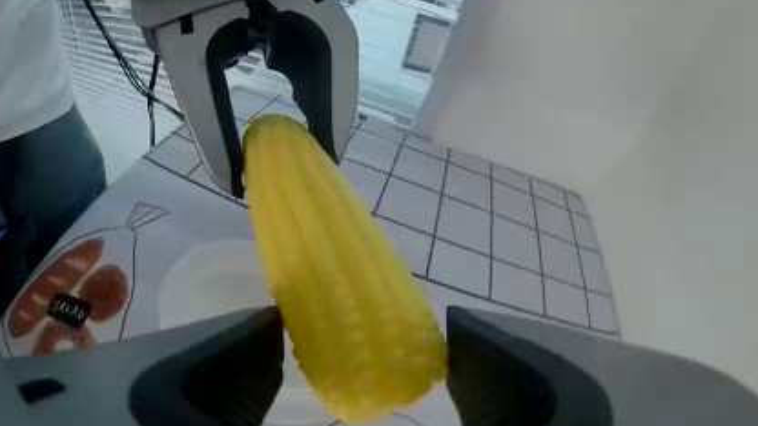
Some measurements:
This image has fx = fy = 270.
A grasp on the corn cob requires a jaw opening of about 4.5cm.
